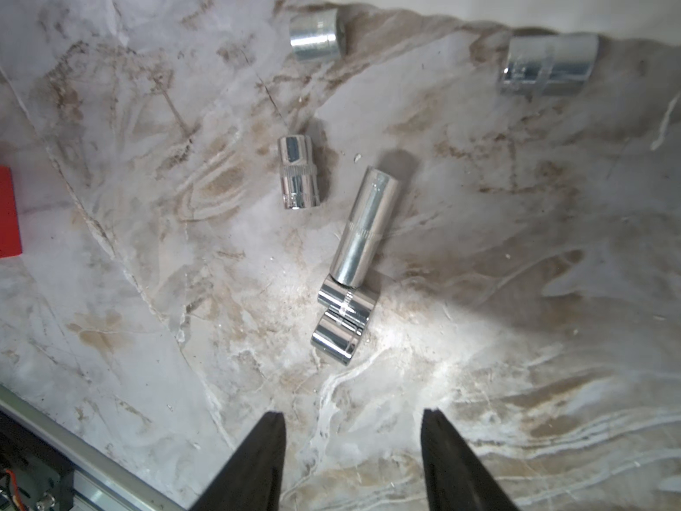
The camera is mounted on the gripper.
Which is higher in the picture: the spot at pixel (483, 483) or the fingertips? The fingertips.
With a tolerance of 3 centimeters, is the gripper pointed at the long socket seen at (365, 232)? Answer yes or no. No.
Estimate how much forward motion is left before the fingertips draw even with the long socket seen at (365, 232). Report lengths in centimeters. 5.5 centimeters.
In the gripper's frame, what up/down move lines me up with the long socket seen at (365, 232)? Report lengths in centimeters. Up by 4.1 centimeters.
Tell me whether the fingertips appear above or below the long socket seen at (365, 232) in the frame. Below.
